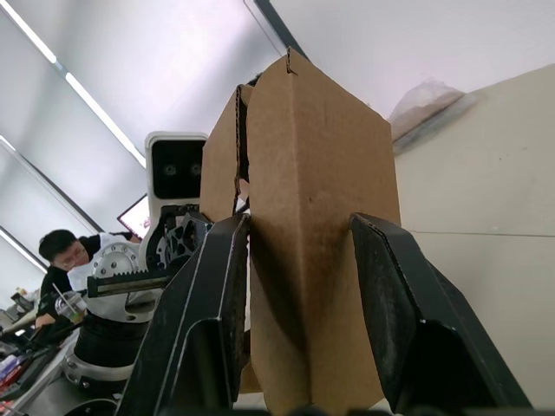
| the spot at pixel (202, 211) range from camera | 18 centimeters |
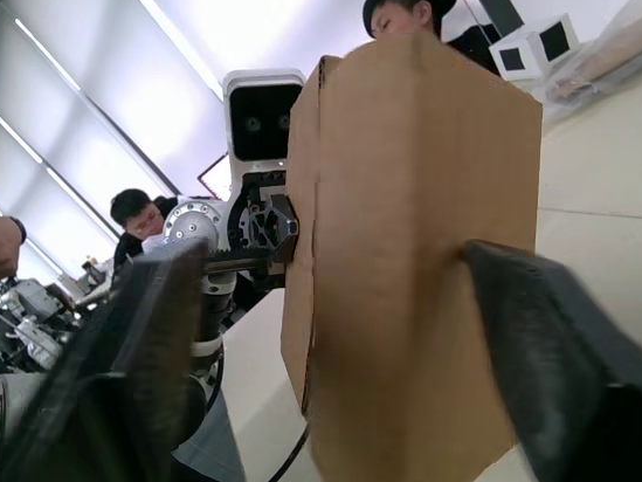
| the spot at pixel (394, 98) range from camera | 10 centimeters |
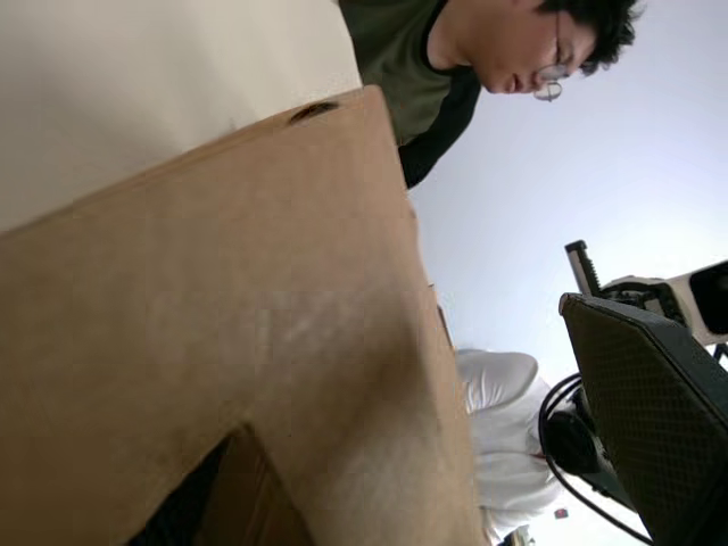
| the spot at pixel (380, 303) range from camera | 7 centimeters |
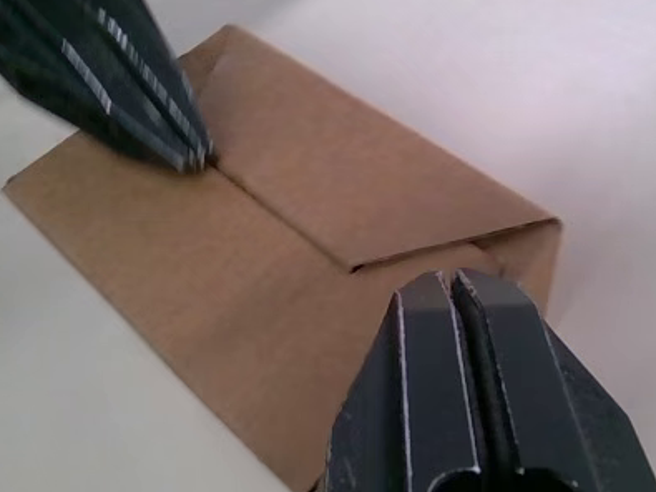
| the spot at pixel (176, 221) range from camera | 13 centimeters |
